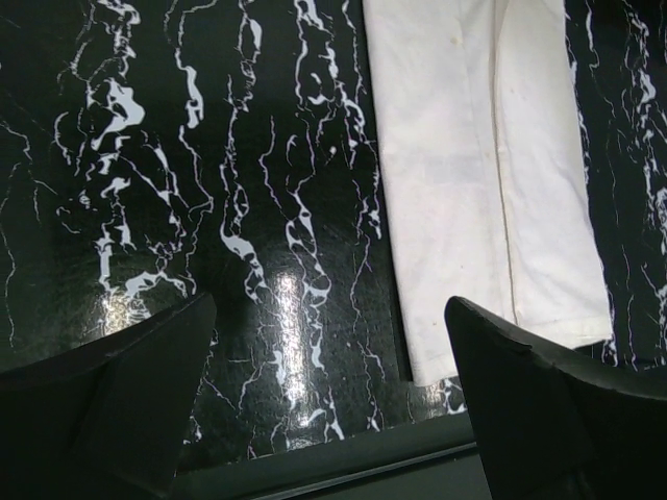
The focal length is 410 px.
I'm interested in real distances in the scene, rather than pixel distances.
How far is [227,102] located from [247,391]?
9.53 inches

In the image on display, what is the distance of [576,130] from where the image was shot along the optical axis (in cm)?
46.6

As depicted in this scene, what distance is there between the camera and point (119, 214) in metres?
0.311

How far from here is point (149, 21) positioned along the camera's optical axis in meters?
0.328

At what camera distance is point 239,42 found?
1.150 feet

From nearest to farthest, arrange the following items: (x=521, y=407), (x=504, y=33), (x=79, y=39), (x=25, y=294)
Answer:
1. (x=521, y=407)
2. (x=25, y=294)
3. (x=79, y=39)
4. (x=504, y=33)

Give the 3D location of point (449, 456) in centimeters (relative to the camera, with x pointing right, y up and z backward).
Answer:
(11.0, -19.5, -38.8)

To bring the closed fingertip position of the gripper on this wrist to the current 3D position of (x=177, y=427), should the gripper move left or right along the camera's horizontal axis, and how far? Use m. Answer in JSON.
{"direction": "left", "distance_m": 0.043}

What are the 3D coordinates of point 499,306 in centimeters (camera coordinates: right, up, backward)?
(16.7, -5.4, -41.1)

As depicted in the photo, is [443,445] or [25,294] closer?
[25,294]

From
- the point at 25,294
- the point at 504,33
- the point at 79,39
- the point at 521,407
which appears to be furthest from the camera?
the point at 504,33

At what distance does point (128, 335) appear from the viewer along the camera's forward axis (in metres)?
0.100

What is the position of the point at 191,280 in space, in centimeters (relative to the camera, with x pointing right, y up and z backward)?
(-11.5, -2.2, -32.4)

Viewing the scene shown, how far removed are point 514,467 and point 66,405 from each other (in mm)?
95

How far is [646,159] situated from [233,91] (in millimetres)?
502

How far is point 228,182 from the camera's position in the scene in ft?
1.112

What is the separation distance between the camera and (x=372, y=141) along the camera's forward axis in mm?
385

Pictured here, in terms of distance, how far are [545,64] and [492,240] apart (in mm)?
223

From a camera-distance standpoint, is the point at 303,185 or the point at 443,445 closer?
the point at 303,185

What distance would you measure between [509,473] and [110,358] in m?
0.096

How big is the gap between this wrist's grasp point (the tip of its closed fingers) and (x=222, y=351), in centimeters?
20.8

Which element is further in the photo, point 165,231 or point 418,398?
point 418,398

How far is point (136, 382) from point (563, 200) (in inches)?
18.69

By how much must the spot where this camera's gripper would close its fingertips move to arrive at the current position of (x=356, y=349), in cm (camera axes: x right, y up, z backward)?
(2.2, -6.7, -21.6)

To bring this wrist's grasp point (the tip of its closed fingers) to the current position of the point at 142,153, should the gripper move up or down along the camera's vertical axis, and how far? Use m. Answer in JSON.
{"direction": "up", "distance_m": 0.099}

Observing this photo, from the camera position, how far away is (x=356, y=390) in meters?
0.362

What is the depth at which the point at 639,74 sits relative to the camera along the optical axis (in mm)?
511
